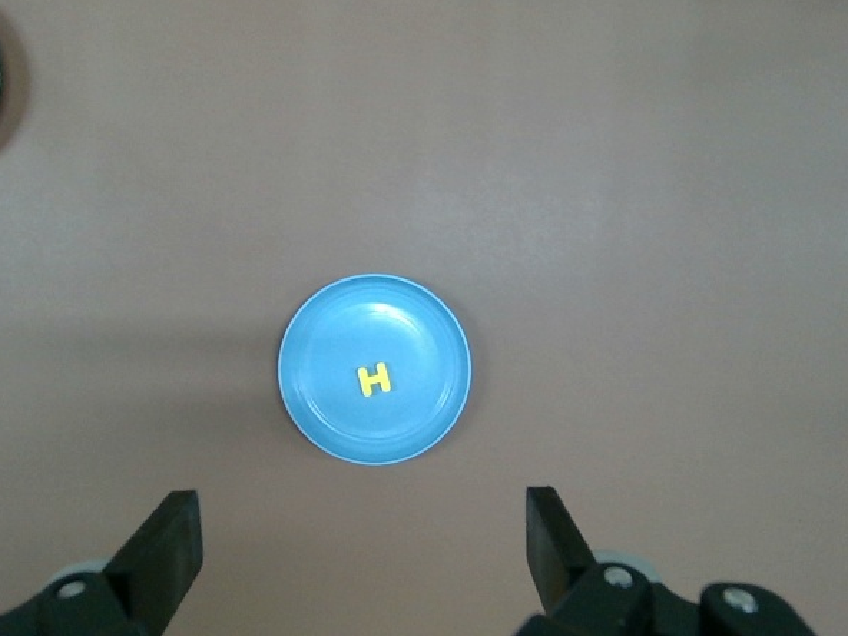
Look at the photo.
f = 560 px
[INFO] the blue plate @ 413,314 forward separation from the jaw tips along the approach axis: 41.9 centimetres
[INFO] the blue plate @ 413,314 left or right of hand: right
